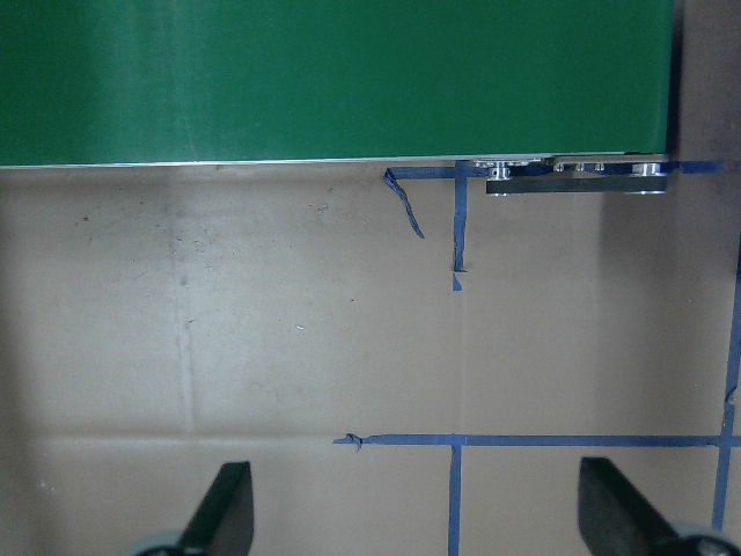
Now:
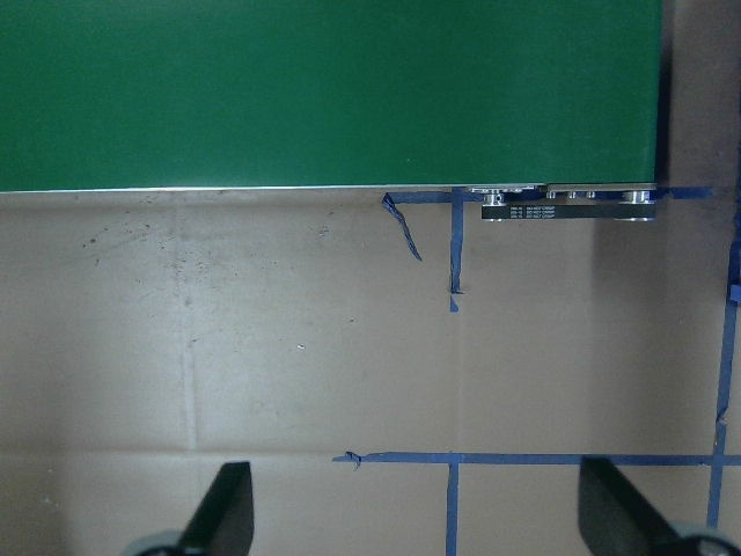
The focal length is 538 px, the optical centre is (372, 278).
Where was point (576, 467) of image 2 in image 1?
[580, 452]
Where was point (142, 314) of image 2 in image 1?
[138, 294]
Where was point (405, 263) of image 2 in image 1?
[407, 241]
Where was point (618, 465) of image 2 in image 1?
[623, 451]
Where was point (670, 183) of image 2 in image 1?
[681, 156]
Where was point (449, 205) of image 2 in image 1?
[452, 181]
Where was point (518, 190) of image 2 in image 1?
[524, 163]
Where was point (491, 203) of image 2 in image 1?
[496, 177]
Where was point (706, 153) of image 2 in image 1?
[718, 126]
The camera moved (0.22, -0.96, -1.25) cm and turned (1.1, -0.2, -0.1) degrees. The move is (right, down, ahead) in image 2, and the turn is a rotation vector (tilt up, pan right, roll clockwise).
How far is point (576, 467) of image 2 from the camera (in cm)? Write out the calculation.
In image 1: (580, 452)
Lens distortion: small
With the camera's turn undone = (580, 452) rotated by (-1.1, 0.2, 0.1) degrees = (583, 464)
Parallax in x = 583 − 576 = 7 px, too small to triangulate
Depth ≈ 49.5 cm
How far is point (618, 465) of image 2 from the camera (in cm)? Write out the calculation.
In image 1: (623, 451)
Lens distortion: small
With the camera's turn undone = (623, 451) rotated by (-1.1, 0.2, 0.1) degrees = (627, 463)
Parallax in x = 627 − 618 = 9 px, too small to triangulate
Depth ≈ 49.3 cm
